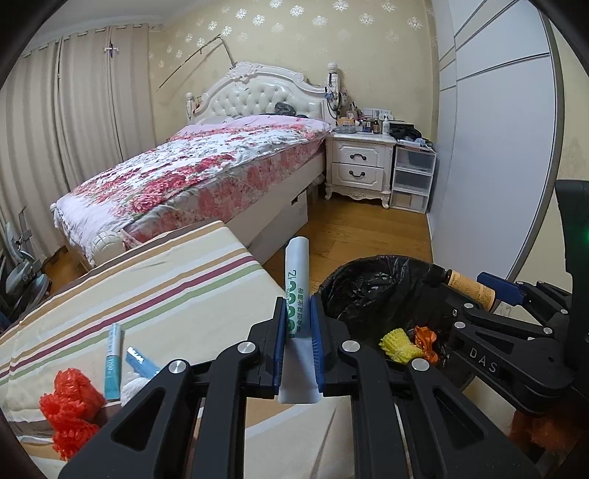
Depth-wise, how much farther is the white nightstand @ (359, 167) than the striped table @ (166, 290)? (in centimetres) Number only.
136.0
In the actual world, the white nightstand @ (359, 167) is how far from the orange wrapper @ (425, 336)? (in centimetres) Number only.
152.1
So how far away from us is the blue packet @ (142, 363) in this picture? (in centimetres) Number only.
15.3
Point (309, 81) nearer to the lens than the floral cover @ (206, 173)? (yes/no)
no
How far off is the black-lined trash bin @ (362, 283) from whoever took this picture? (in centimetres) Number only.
36.7
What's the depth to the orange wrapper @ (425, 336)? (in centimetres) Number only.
31.1
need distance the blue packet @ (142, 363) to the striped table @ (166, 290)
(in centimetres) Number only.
10.9
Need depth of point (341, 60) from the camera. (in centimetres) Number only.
147.5
